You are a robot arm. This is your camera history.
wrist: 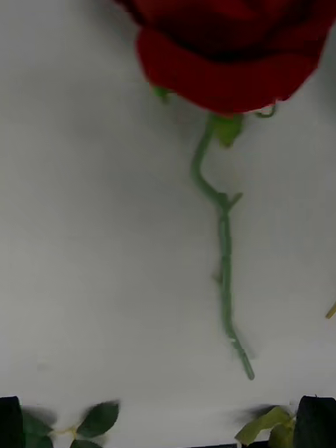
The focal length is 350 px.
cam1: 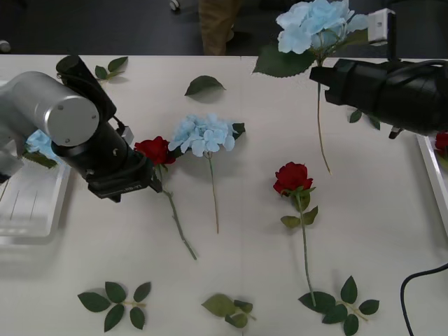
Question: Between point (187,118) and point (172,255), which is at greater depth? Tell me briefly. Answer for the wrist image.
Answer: I think point (172,255).

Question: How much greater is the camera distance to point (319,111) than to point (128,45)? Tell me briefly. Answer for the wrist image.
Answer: 3.1 centimeters more distance.

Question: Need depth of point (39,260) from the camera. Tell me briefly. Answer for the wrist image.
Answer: It's roughly 18.4 centimeters from the lens.

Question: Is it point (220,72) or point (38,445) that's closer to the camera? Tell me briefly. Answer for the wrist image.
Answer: Point (220,72) is closest.

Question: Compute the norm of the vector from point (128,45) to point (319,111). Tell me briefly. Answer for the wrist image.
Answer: Close to 9.4 centimeters.

